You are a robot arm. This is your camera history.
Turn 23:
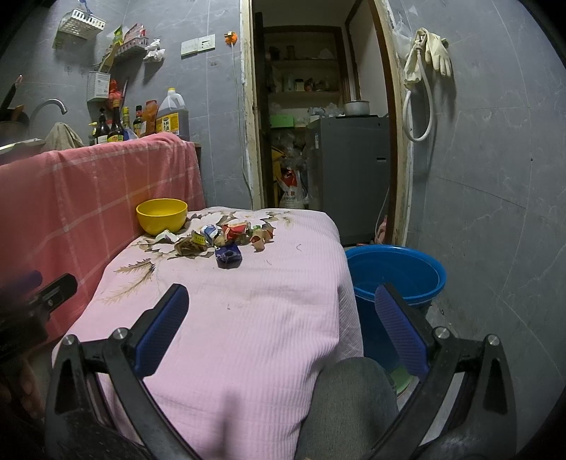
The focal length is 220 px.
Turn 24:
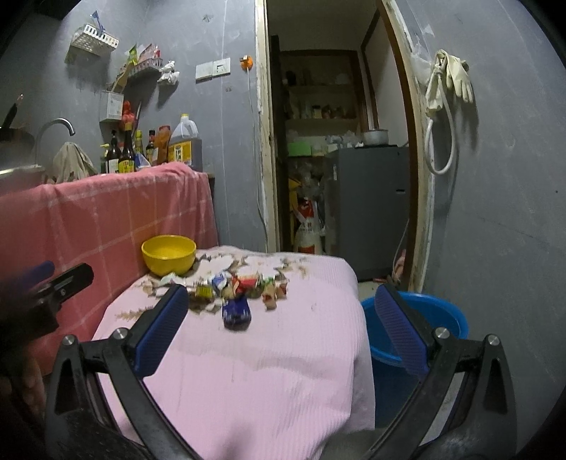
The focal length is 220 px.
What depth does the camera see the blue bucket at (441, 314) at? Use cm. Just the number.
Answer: 38.1
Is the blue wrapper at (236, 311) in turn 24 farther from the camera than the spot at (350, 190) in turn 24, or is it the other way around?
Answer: spot at (350, 190) in turn 24
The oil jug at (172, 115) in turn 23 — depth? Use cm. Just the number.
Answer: 68.8
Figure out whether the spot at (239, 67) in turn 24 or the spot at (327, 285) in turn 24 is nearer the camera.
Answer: spot at (327, 285) in turn 24
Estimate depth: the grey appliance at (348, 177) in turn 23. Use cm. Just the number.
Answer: 127.0
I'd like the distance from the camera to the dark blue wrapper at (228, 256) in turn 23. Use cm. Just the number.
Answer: 35.8
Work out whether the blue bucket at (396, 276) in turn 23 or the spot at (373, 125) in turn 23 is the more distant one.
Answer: spot at (373, 125) in turn 23
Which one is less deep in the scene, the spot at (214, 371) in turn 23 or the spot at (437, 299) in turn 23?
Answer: spot at (214, 371) in turn 23
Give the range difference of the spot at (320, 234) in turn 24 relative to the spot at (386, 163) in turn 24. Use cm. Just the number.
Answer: 69.3
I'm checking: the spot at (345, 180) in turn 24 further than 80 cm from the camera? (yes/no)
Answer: yes
